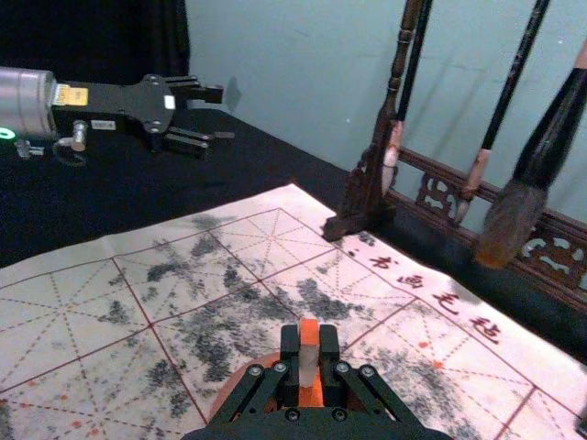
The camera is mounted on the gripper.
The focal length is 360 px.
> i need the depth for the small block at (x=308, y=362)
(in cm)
15.1 cm
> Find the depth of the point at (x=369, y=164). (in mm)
367 mm
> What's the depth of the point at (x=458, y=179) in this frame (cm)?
30.1 cm
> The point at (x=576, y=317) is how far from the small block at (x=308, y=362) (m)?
0.287 m
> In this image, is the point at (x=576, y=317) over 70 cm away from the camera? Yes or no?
No
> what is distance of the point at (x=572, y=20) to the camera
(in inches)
12.3 in
